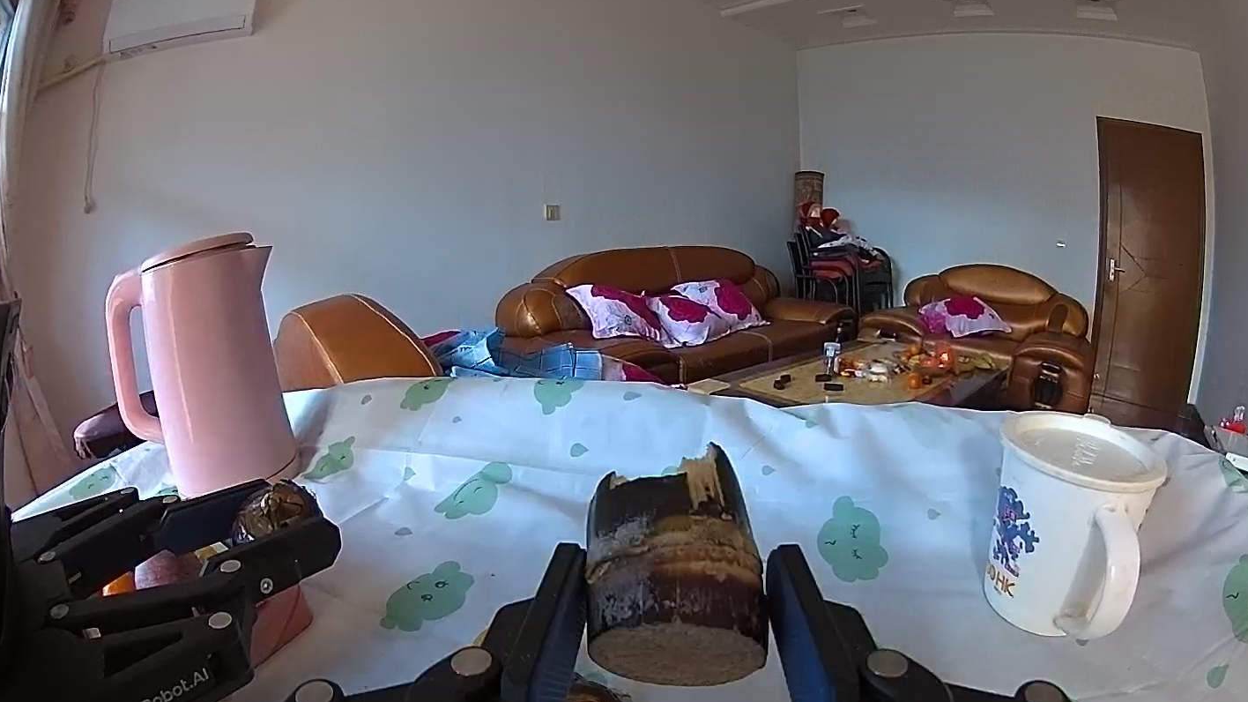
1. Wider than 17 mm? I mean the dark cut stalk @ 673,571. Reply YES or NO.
YES
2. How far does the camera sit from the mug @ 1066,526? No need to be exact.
20 cm
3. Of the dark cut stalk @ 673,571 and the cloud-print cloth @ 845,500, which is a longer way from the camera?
the cloud-print cloth
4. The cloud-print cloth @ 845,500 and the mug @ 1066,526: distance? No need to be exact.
15 cm
